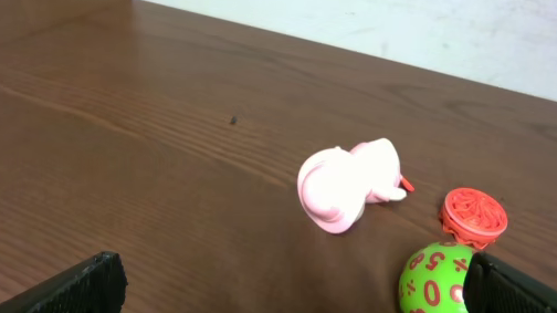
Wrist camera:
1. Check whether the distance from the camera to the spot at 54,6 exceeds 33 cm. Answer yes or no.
Yes
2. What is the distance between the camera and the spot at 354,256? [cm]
29 cm
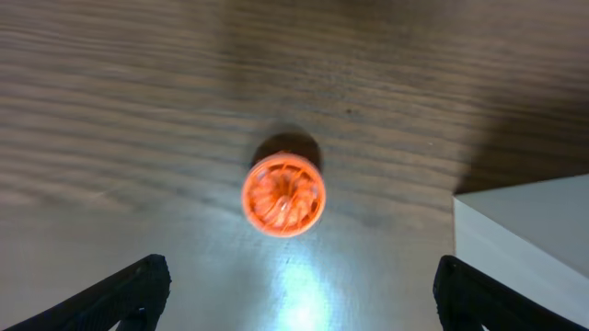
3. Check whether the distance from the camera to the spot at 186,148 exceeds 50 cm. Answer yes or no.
No
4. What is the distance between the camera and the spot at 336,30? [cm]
18 cm
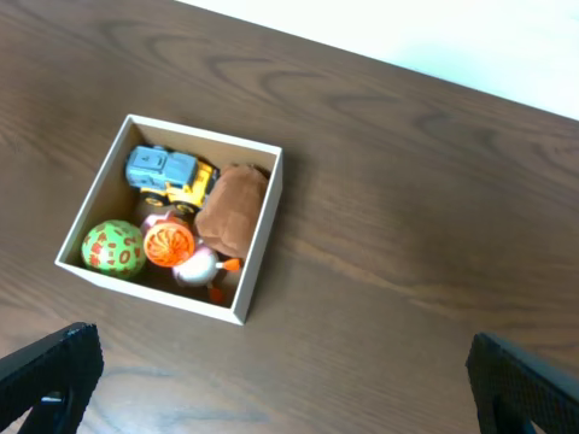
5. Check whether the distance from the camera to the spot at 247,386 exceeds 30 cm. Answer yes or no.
Yes
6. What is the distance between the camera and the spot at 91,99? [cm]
58 cm
